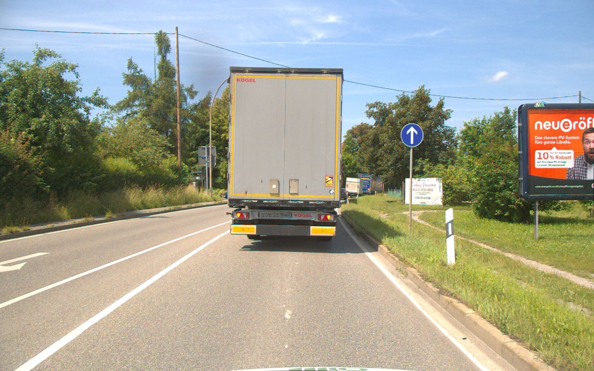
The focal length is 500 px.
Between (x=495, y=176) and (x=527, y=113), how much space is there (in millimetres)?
6624

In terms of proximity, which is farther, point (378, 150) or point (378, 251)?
point (378, 150)

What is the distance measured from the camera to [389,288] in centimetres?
747

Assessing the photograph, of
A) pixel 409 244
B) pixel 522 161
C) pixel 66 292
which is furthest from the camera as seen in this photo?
pixel 522 161

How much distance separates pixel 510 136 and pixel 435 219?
15.8 feet

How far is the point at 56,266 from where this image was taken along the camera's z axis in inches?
354

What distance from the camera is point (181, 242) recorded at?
1268 centimetres

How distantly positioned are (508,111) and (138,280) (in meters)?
46.9

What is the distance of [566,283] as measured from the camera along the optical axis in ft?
29.9

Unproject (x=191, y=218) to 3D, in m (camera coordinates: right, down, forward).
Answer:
(-4.67, 1.46, 21.26)

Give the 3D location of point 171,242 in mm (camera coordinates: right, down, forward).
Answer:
(-3301, 1448, 12627)

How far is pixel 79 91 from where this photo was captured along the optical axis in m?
21.1

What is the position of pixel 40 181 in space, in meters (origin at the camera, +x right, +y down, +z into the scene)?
(-9.38, -0.04, 17.97)

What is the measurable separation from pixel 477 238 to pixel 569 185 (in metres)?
3.21

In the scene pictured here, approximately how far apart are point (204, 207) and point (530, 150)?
19.6m

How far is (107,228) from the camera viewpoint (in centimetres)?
1617

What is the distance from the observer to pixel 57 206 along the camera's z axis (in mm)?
18794

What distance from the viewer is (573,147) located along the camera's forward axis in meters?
15.5

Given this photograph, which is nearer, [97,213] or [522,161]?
[522,161]

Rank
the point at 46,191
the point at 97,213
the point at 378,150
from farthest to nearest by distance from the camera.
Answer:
the point at 378,150 → the point at 97,213 → the point at 46,191

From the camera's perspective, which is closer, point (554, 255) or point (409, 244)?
point (409, 244)

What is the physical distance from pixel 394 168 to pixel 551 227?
19.8m

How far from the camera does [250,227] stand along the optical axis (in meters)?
11.3
